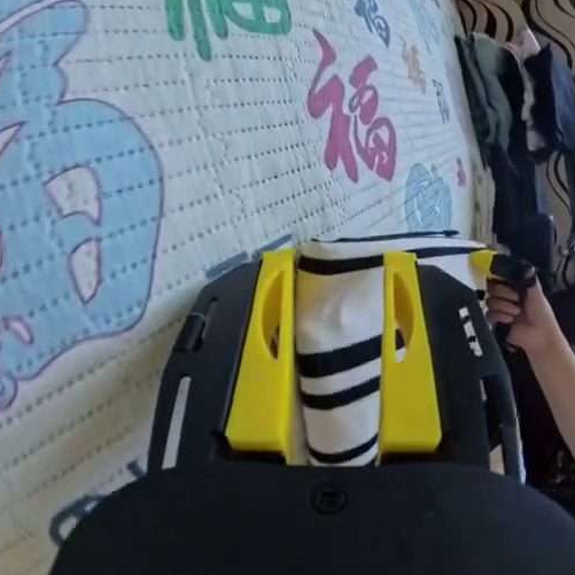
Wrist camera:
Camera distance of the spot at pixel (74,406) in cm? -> approx. 11.2 centimetres
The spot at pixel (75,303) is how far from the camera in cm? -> approx. 11.3 centimetres
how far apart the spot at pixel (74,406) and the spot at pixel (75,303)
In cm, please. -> approx. 4.1 centimetres
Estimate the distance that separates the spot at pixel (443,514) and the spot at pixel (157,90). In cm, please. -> approx. 17.8 centimetres
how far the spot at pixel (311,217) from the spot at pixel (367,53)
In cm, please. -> approx. 19.2 centimetres
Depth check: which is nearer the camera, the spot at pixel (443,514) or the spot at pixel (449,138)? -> the spot at pixel (443,514)
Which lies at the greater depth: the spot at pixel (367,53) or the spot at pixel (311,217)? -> the spot at pixel (367,53)
